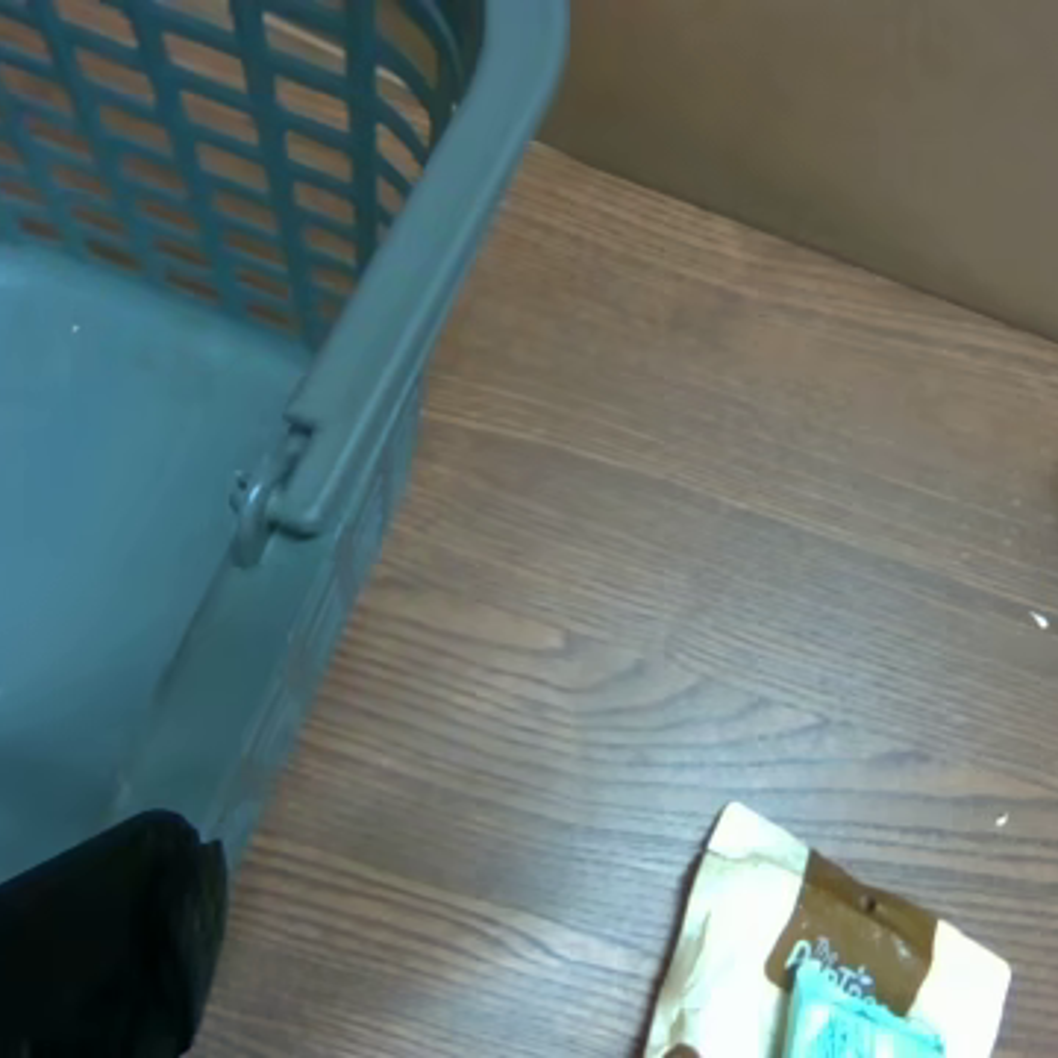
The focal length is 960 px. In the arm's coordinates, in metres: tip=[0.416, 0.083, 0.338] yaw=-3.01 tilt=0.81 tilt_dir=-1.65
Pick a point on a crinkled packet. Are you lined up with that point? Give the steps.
Crinkled packet: pixel (777, 909)
Where the gripper would land if lowered vertically: (494, 859)
Offset right in the image: about 0.123 m
Offset up in the image: about -0.019 m
Image right, in the arm's axes = (cos(yaw), sin(yaw)) = (cos(-3.01), sin(-3.01)) = (-0.991, -0.131)
Image up, in the arm's axes = (-sin(yaw), cos(yaw)) = (0.131, -0.991)
Move = offset right * image right + offset up * image up = 0.123 * (-0.991, -0.131) + (-0.019) * (0.131, -0.991) = (-0.124, 0.003) m
New position = tip + move = (0.416, 0.083) + (-0.124, 0.003) = (0.292, 0.086) m
Distance to move = sqrt((-0.124)^2 + 0.003^2) = 0.124 m
Lined up (within 0.02 m)? 0.124 >= 0.02, so no
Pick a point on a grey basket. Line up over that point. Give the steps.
Grey basket: pixel (107, 218)
Where the gripper would land if lowered vertically: (494, 859)
Offset right in the image: about -0.177 m
Offset up in the image: about 0.245 m
Image right, in the arm's axes = (cos(yaw), sin(yaw)) = (cos(-3.01), sin(-3.01)) = (-0.991, -0.131)
Image up, in the arm's axes = (-sin(yaw), cos(yaw)) = (0.131, -0.991)
Move = offset right * image right + offset up * image up = -0.177 * (-0.991, -0.131) + 0.245 * (0.131, -0.991) = (0.208, -0.220) m
New position = tip + move = (0.416, 0.083) + (0.208, -0.220) = (0.624, -0.137) m
Distance to move = sqrt(0.208^2 + (-0.220)^2) = 0.303 m
Lined up before moving (within 0.02 m)? 0.303 >= 0.02, so no
